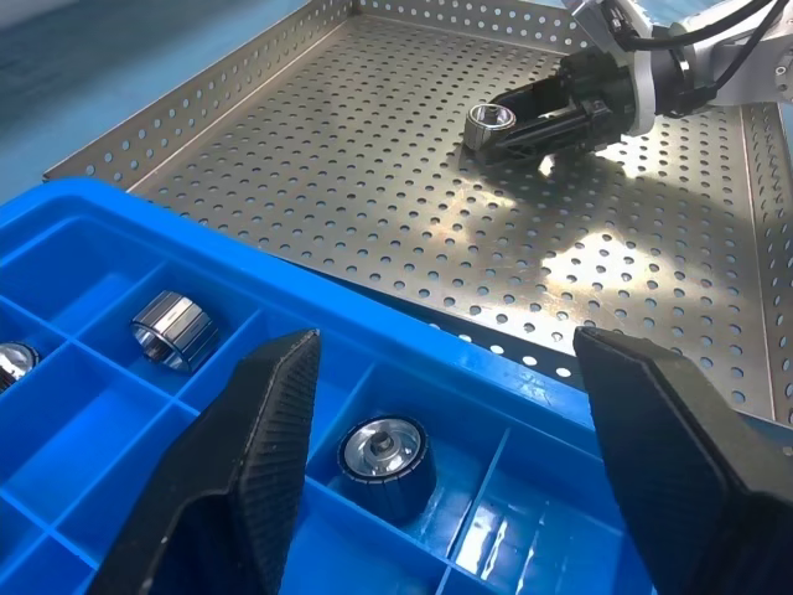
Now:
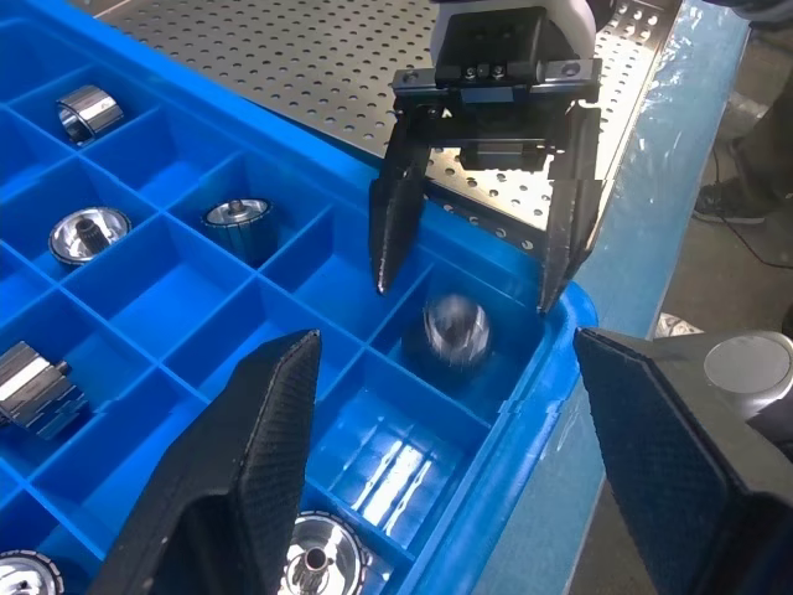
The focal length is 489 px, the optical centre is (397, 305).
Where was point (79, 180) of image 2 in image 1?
[175, 430]
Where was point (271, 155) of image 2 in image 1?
[424, 372]
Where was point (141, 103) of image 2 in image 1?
[235, 310]
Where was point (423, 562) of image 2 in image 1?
out of view
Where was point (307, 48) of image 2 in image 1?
[377, 185]
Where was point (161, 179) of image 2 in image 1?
hidden
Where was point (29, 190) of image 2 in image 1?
[118, 465]
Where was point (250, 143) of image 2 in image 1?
[392, 357]
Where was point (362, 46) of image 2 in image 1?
[435, 174]
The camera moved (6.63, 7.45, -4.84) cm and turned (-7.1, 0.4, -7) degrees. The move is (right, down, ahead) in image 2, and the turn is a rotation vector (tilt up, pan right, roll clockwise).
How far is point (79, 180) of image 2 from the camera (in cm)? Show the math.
Match in image 1: (175, 430)
Lens distortion: small
Without the rotation = (175, 430) rotated by (7.1, -0.4, 7) degrees = (166, 340)
Parallax in y = 340 − 180 = 160 px
Pixels from centre = 340 − 305 = 35 px
Depth = (focal length × move down − pixels from centre × move ahead) / parallax = (489 × 7.45 − 35 × (-4.84)) / 160 = (3643.05 − (-169.4)) / 160 = 3812.45 / 160 = 23.8 cm
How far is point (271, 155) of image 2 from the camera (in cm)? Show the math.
Match in image 1: (424, 372)
Lens distortion: small
Without the rotation = (424, 372) rotated by (7.1, -0.4, 7) degrees = (416, 314)
Parallax in y = 314 − 155 = 159 px
Pixels from centre = 314 − 305 = 9 px
Depth = (focal length × move down − pixels from centre × move ahead) / parallax = (489 × 7.45 − 9 × (-4.84)) / 159 = (3643.05 − (-43.56)) / 159 = 3686.61 / 159 = 23.2 cm
